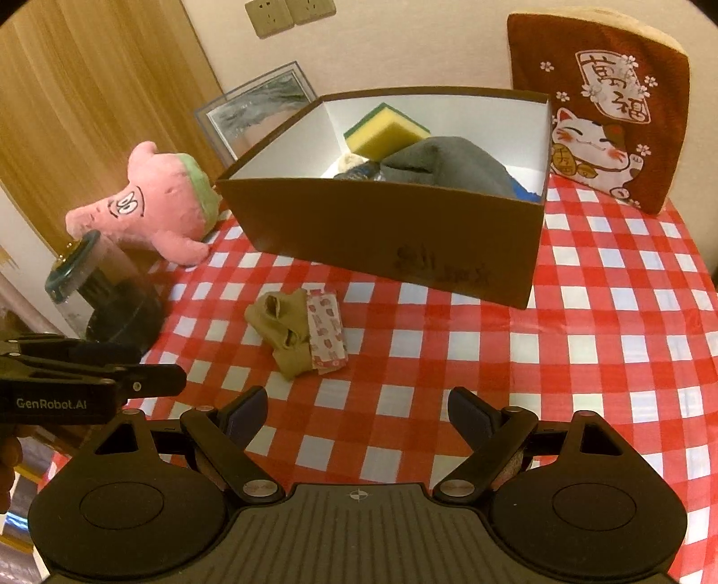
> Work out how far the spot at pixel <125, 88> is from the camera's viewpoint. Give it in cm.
36.5
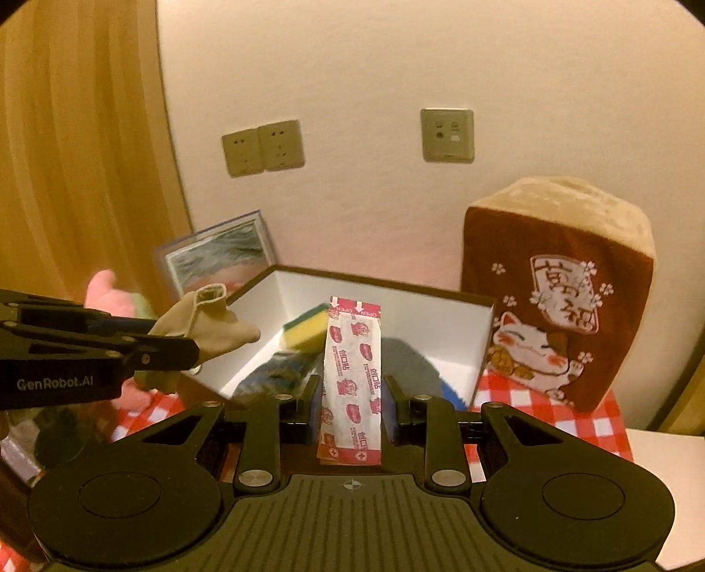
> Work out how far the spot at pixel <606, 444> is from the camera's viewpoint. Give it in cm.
28.0
